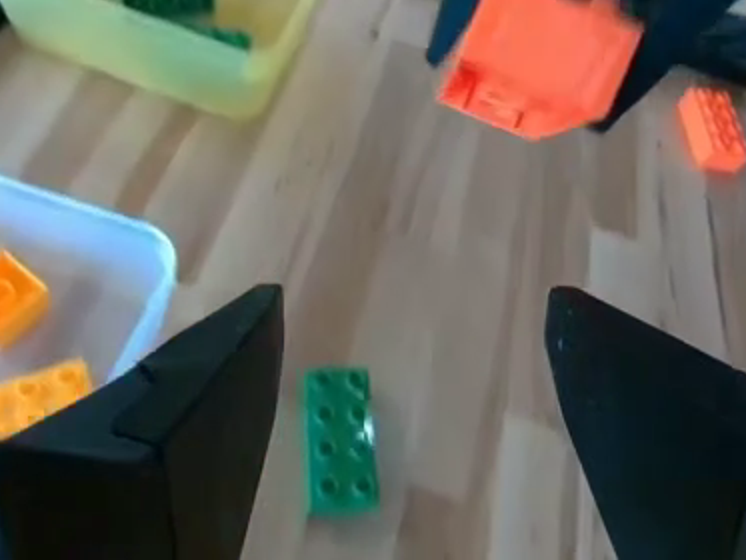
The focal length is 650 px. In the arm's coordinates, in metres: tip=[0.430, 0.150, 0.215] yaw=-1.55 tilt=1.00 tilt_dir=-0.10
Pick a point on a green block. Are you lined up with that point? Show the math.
Green block: at (345, 493)
Spot straight below the gripper: (298, 546)
Offset right in the picture ≈ 0.017 m
Offset up in the picture ≈ 0.019 m
Picture right, in the arm's axes = (cos(yaw), sin(yaw)) = (cos(-1.55), sin(-1.55)) = (0.021, -1.000)
Picture up, in the arm's axes = (-sin(yaw), cos(yaw)) = (1.000, 0.021)
Move = offset right · picture right + offset up · picture up = 0.017 · (0.021, -1.000) + 0.019 · (1.000, 0.021) = (0.019, -0.017) m
Target = tip + move = (0.430, 0.150) + (0.019, -0.017) = (0.449, 0.133) m
Length of the move = √(0.019² + (-0.017)²) = 0.025 m
Lined up (within 0.02 m)? 0.025 ≥ 0.02, so no
